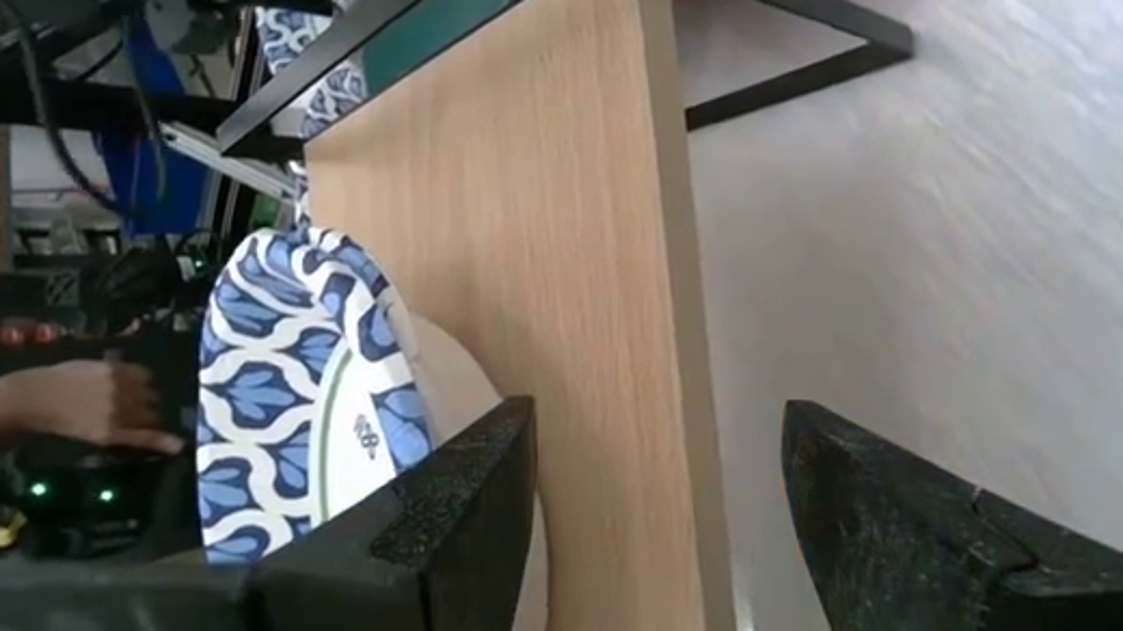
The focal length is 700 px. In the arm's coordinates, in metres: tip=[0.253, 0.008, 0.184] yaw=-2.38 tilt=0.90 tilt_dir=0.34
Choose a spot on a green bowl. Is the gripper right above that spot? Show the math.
Green bowl: pixel (448, 14)
Where the gripper would land: (1052, 352)
Error right in the image ≈ -0.291 m
Error up in the image ≈ 0.182 m
Image right, in the arm's axes = (cos(yaw), sin(yaw)) = (cos(-2.38), sin(-2.38)) = (-0.724, -0.690)
Image up, in the arm's axes = (-sin(yaw), cos(yaw)) = (0.690, -0.724)
Move = error right × image right + error up × image up = -0.291 × (-0.724, -0.690) + 0.182 × (0.690, -0.724) = (0.336, 0.069) m
New position = tip + move = (0.253, 0.008) + (0.336, 0.069) = (0.589, 0.077) m
Length of the move = √(0.336² + 0.069²) = 0.343 m
Lined up (within 0.02 m)? 0.343 ≥ 0.02, so no
